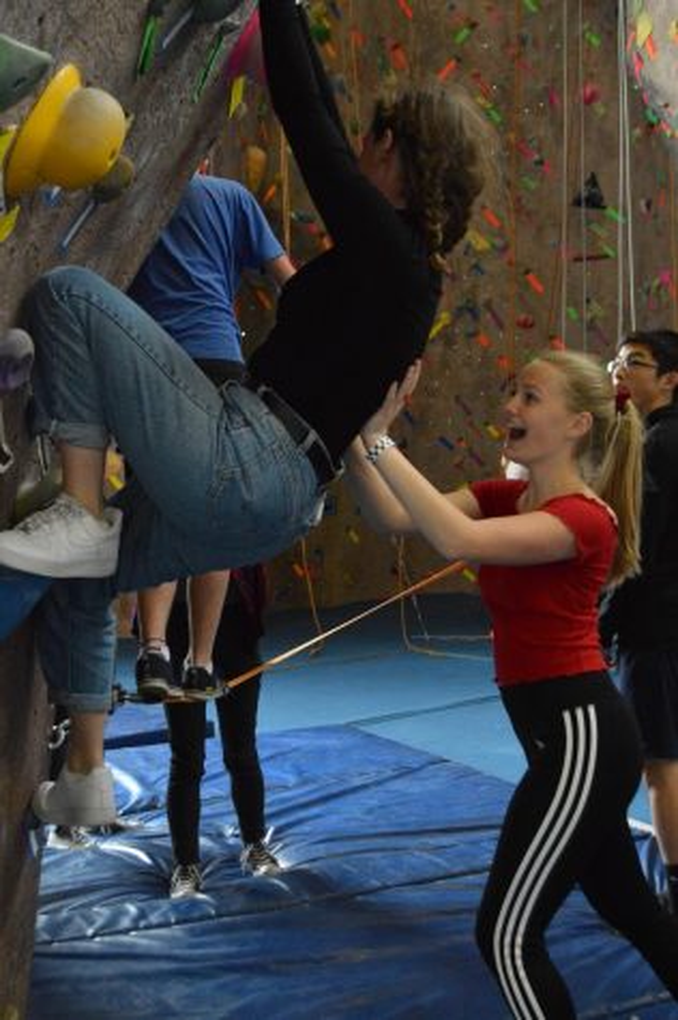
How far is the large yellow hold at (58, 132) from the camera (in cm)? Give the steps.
Edges: (88, 86), (13, 201)
Physical size ≈ 16.9 cm
Size in pixels = sqrt((88 - 13)^2 + (201 - 86)^2) = 137 px
Focal length ≈ 1440 px
Distance from the camera = focal length * physical size / size in pixels = 1440 * 16.9 / 137 = 177.6 cm
